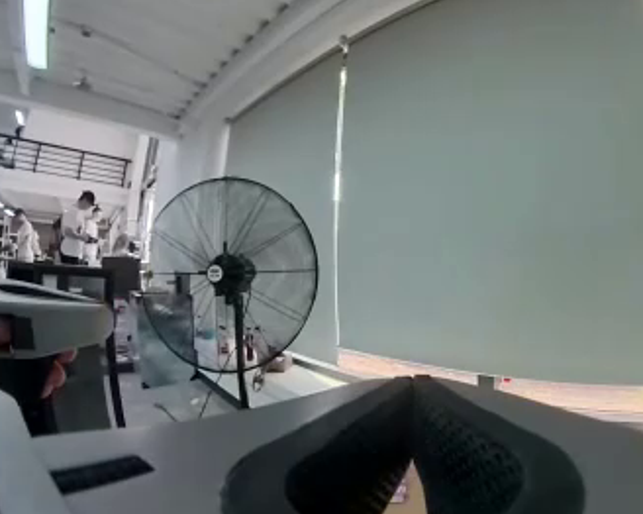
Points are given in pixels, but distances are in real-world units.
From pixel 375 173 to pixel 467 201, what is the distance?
537 mm

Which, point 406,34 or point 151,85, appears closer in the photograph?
point 406,34

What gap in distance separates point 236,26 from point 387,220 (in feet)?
6.680

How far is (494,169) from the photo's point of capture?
99.5 centimetres

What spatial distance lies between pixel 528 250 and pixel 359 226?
853 mm

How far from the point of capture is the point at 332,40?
5.657ft

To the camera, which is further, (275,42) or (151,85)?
(151,85)

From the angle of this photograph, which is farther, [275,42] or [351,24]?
[275,42]

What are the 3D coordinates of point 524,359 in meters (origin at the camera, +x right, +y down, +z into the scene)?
(0.718, 0.404, 0.898)

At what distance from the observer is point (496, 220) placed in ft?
3.250

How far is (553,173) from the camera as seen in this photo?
819 millimetres

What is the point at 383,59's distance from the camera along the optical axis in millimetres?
1470

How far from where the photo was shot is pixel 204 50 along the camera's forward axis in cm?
233.7

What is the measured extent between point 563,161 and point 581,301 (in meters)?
0.515

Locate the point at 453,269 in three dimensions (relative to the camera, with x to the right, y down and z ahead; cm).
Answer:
(53.3, 5.9, 113.0)

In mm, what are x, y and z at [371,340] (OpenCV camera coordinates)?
(236, 419, 1459)

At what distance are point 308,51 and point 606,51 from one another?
1.830 m

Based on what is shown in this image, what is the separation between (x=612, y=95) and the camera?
628 mm

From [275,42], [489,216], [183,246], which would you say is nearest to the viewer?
[489,216]

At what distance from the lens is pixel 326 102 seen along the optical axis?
1.814 meters

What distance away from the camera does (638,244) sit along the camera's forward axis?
1.976 feet

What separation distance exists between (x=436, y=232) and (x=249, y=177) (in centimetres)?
180.2

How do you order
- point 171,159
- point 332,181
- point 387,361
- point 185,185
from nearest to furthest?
point 387,361
point 332,181
point 185,185
point 171,159
